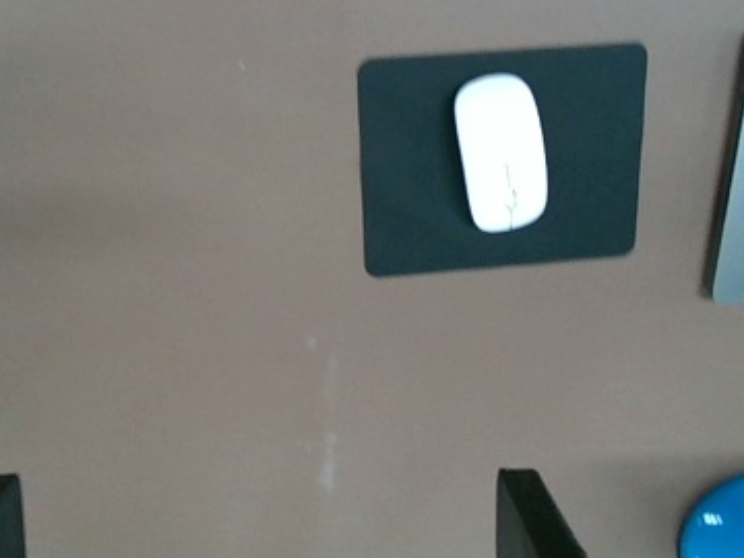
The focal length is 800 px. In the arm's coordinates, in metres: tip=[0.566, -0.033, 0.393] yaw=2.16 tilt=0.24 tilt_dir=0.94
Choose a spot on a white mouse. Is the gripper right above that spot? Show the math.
White mouse: pixel (499, 127)
Going straight down, the gripper lands at: (248, 94)
Gap right in the picture ≈ 0.169 m
Gap up in the picture ≈ -0.025 m
Picture right, in the arm's axes = (cos(yaw), sin(yaw)) = (cos(2.16), sin(2.16)) = (-0.556, 0.831)
Picture up, in the arm's axes = (-sin(yaw), cos(yaw)) = (-0.831, -0.556)
Move = gap right · picture right + gap up · picture up = 0.169 · (-0.556, 0.831) + (-0.025) · (-0.831, -0.556) = (-0.073, 0.154) m
New position = tip + move = (0.566, -0.033) + (-0.073, 0.154) = (0.493, 0.121) m
Distance to move = √((-0.073)² + 0.154²) = 0.170 m
Lined up (within 0.02 m)? 0.170 ≥ 0.02, so no
